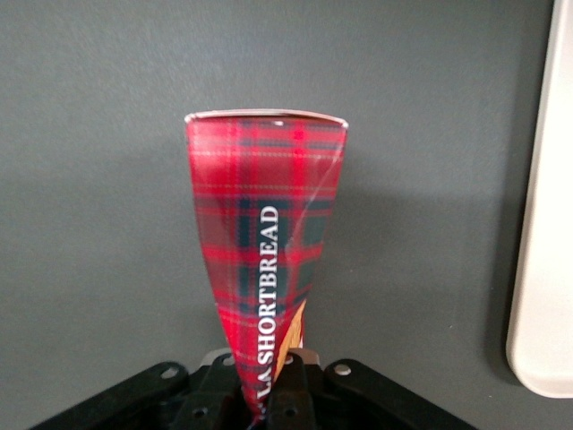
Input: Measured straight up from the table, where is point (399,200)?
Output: Approximately 0.0 cm
